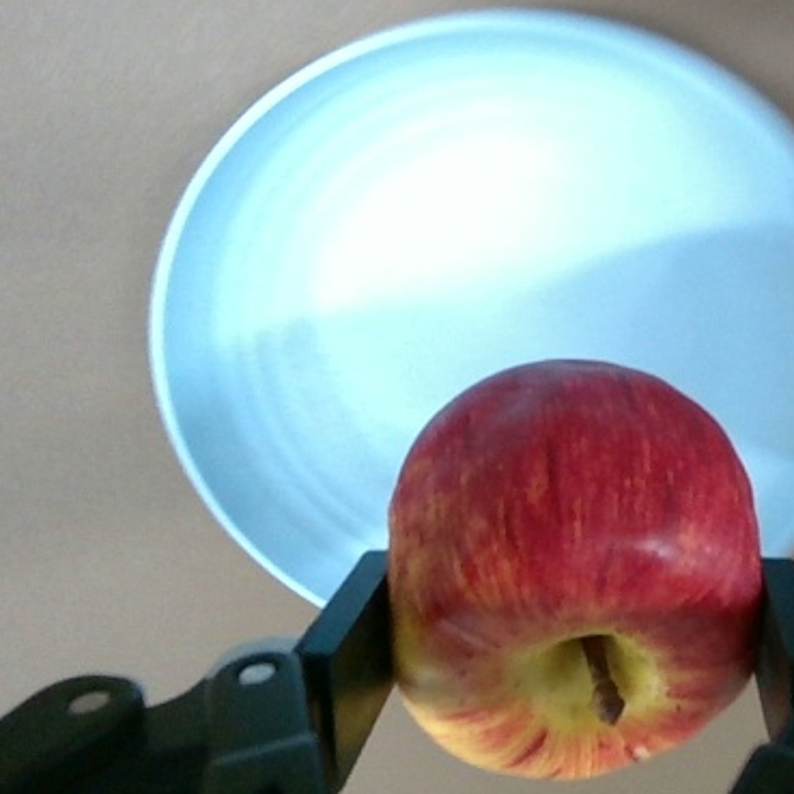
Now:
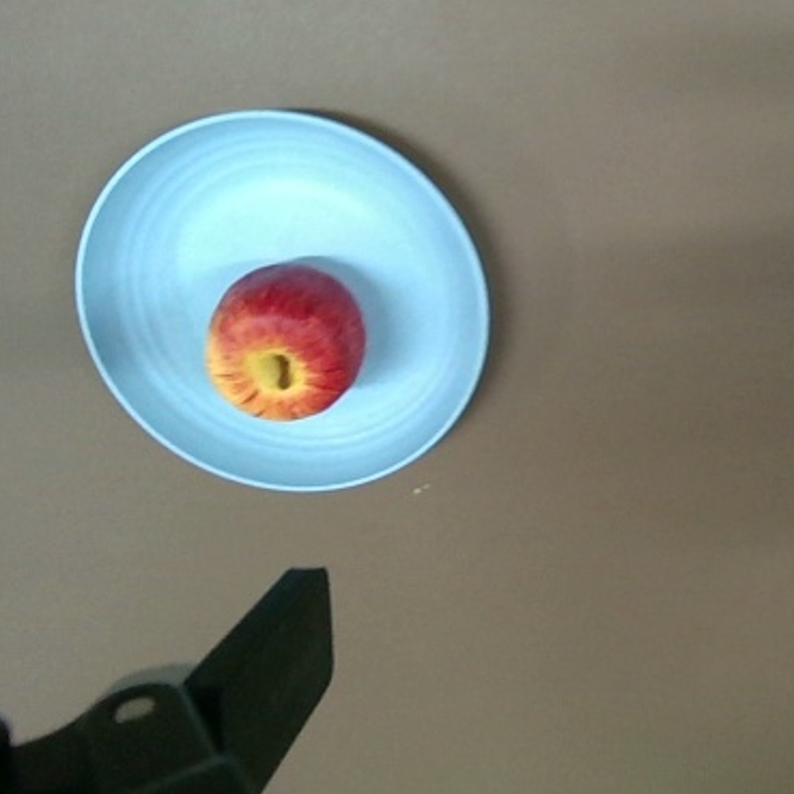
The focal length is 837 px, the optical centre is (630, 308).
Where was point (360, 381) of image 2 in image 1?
hidden
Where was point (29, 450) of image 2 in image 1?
[126, 634]
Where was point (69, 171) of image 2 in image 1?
[115, 185]
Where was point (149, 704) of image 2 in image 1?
on the gripper
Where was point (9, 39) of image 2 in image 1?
out of view
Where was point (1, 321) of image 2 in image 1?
[48, 449]
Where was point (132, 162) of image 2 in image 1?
[221, 151]
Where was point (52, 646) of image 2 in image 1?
out of view
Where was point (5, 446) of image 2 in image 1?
[89, 633]
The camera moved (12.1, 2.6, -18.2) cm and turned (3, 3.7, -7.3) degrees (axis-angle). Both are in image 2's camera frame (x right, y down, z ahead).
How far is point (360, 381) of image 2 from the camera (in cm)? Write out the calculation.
In image 1: hidden, so can't triangulate
Estimated depth ≈ 44.3 cm
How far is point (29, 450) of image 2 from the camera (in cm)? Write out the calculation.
In image 1: (126, 634)
Lens distortion: too large to triangulate
Estimated depth ≈ 45.1 cm
